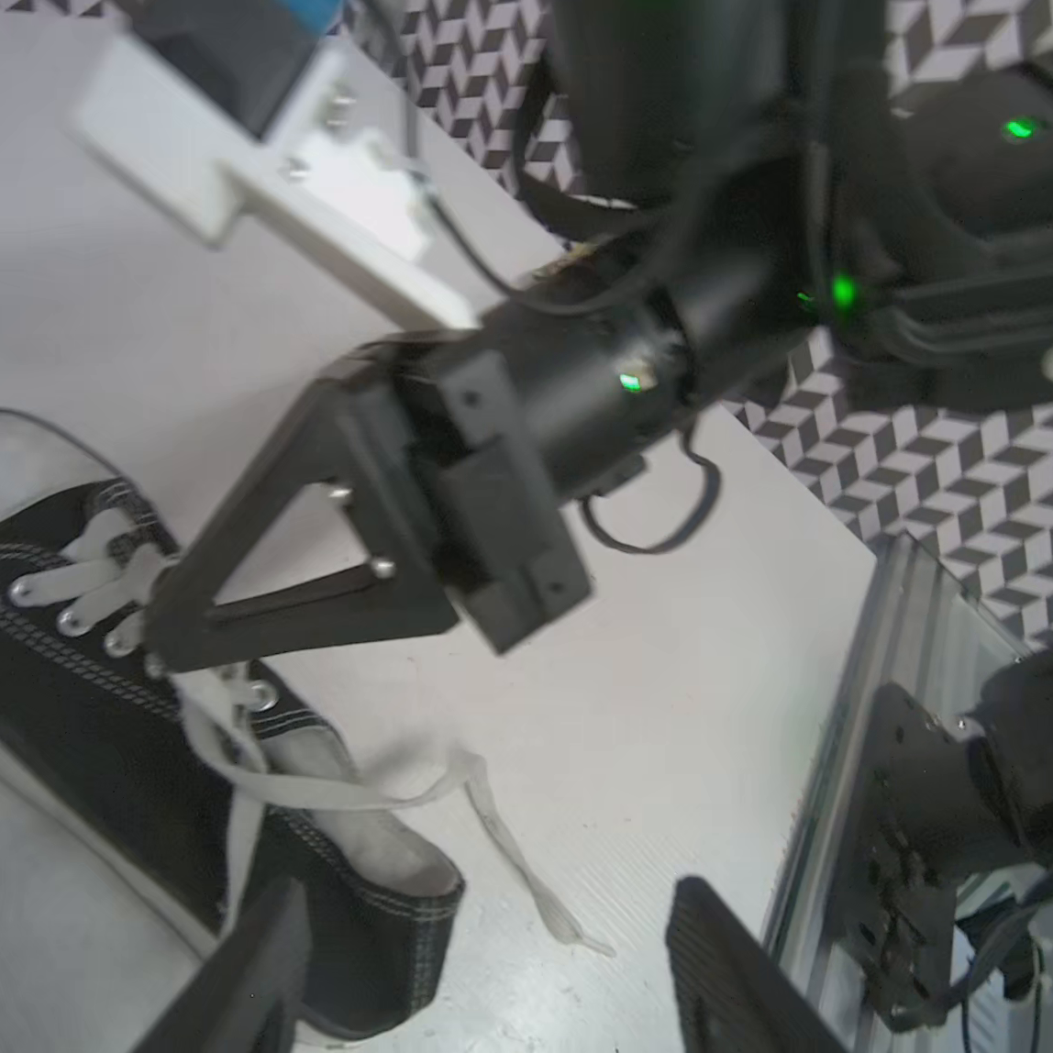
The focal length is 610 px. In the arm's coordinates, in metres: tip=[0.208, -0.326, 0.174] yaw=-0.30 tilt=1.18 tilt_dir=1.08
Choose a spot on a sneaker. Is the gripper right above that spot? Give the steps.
Sneaker: at (37, 692)
Where the gripper would land: (260, 977)
Offset right in the picture ≈ -0.091 m
Offset up in the picture ≈ 0.069 m
Picture right, in the arm's axes = (cos(yaw), sin(yaw)) = (cos(-0.30), sin(-0.30)) = (0.955, -0.296)
Picture up, in the arm's axes = (-sin(yaw), cos(yaw)) = (0.296, 0.955)
Move = offset right · picture right + offset up · picture up = -0.091 · (0.955, -0.296) + 0.069 · (0.296, 0.955) = (-0.066, 0.093) m
Target = tip + move = (0.208, -0.326) + (-0.066, 0.093) = (0.142, -0.233) m
Length of the move = √((-0.066)² + 0.093²) = 0.114 m
Lined up (within 0.02 m)? 0.114 ≥ 0.02, so no
